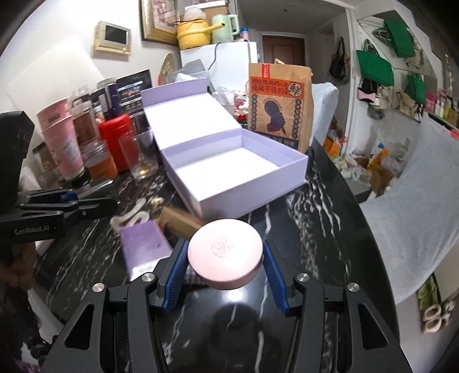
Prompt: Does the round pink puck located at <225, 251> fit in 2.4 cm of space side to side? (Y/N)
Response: N

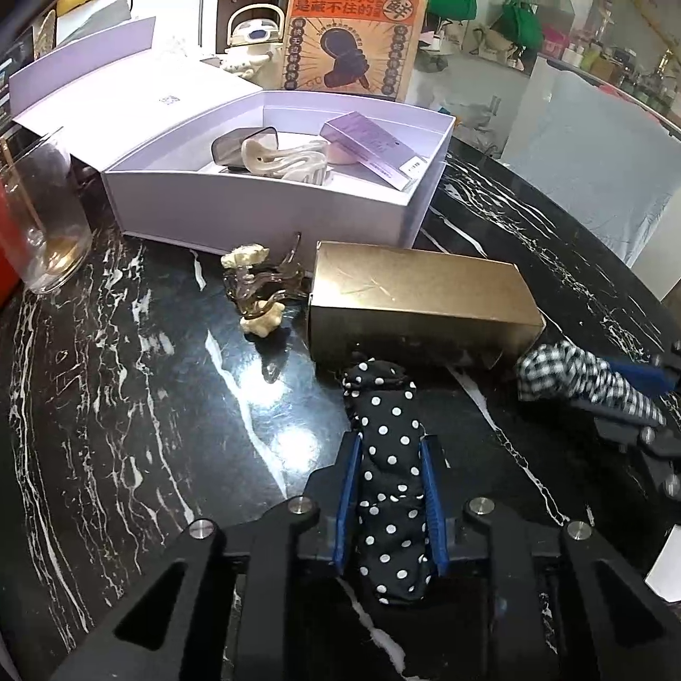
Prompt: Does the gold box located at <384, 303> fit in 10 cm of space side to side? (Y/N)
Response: Y

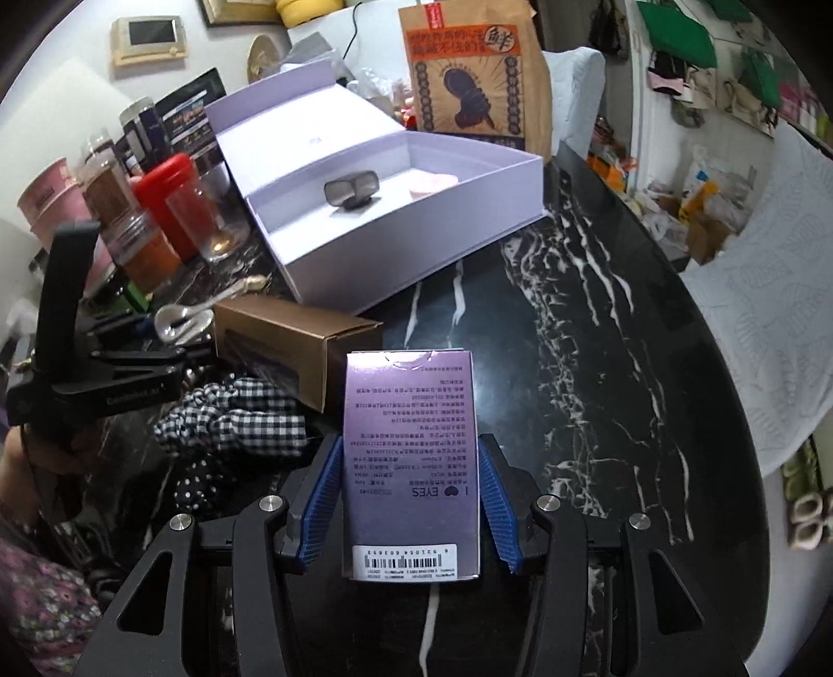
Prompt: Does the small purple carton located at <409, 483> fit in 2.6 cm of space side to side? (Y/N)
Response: N

